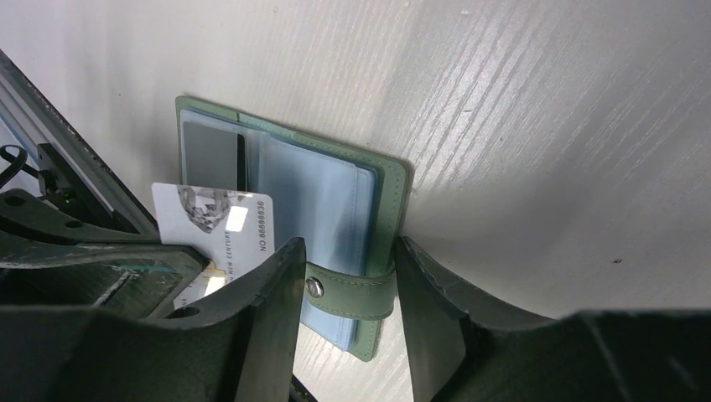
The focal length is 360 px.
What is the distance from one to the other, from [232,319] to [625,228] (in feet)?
0.360

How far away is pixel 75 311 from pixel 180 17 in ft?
0.708

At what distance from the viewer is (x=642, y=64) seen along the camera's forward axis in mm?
94

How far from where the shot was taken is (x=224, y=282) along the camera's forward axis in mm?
173

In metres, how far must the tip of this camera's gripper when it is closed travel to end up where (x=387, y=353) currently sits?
0.063

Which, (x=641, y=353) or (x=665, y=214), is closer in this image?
(x=641, y=353)

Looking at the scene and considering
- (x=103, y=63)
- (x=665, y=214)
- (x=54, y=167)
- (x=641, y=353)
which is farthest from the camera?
(x=54, y=167)

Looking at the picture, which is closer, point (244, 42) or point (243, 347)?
point (243, 347)

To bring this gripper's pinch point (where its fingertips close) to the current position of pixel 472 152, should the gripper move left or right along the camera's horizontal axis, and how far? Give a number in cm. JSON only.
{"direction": "right", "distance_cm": 4.3}

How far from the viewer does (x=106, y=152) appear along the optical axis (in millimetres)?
308

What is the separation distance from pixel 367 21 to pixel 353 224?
0.080m

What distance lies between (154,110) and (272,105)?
118mm

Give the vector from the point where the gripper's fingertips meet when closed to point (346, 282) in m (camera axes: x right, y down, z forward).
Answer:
(-0.001, 0.017, 0.001)

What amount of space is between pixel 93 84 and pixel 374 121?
269mm

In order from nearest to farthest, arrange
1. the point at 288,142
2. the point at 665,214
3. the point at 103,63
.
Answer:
the point at 665,214 → the point at 288,142 → the point at 103,63

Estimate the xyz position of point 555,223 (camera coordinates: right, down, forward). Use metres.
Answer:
(0.065, 0.007, 0.116)

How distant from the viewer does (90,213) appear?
1.099 feet

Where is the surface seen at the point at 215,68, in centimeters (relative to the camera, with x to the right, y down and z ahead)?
(-7.5, -7.3, 19.6)

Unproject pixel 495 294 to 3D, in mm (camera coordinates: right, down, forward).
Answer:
(52, 34, 134)

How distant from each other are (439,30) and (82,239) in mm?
186

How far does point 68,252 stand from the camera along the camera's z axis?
0.537 ft

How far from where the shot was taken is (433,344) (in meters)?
0.078

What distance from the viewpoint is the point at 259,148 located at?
0.587ft

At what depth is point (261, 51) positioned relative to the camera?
173 millimetres

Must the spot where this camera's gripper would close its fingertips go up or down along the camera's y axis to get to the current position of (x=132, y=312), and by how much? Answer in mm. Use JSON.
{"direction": "down", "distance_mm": 36}

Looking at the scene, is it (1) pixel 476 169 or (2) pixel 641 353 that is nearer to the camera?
(2) pixel 641 353

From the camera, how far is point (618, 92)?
98 millimetres
